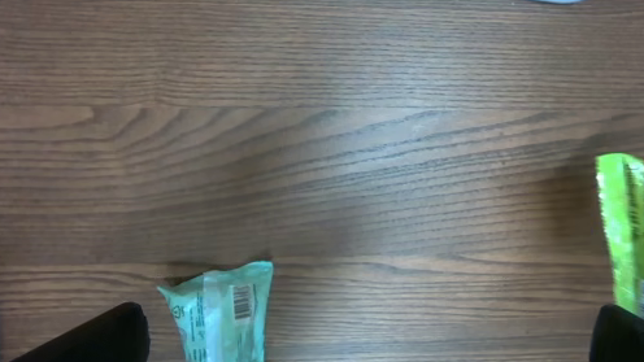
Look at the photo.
The teal packet: left or right of the hand? Reply in plain English.
Answer:
In the photo, the teal packet is found to the left of the gripper.
If the hand keeps moving straight where it points, how far until the fingertips are level with the teal packet (inches)? Reply in plain English.
Answer:
Counting only the direction the gripper points, the teal packet is ahead of the jaw tips by 6.5 in.
